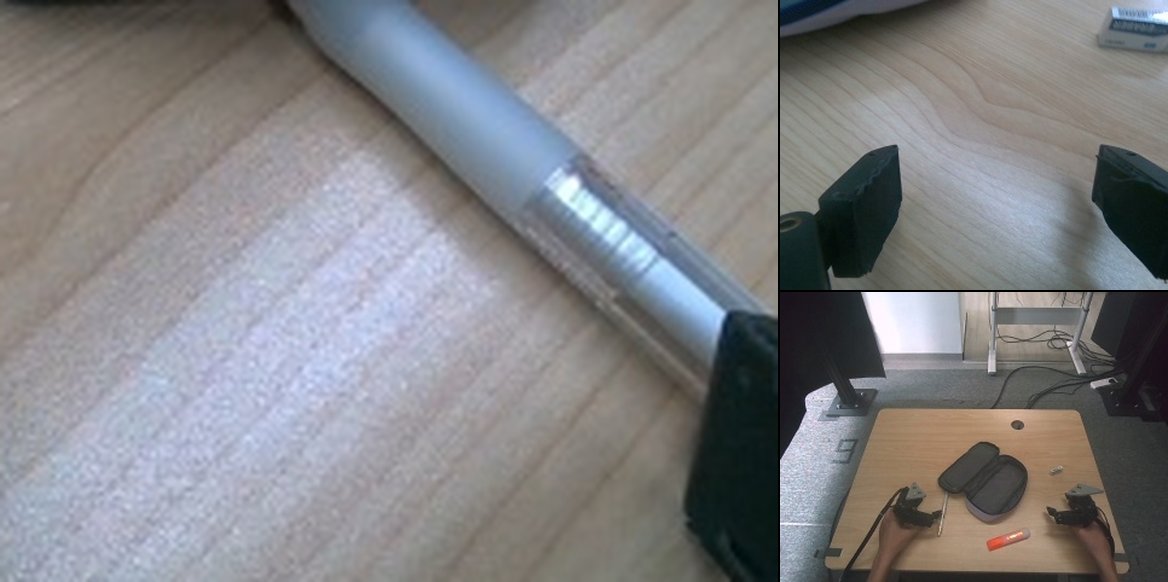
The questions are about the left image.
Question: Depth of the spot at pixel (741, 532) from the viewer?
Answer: Maybe 8.9 cm.

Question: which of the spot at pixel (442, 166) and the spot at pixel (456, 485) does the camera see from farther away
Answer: the spot at pixel (442, 166)

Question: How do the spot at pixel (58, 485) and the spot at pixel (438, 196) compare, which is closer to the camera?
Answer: The spot at pixel (58, 485), by the look of it.

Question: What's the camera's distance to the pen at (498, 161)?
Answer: Approximately 11.4 cm.

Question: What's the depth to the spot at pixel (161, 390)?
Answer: The camera is 10.3 cm from the spot at pixel (161, 390).

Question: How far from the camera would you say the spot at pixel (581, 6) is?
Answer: Its depth is about 14.1 cm.

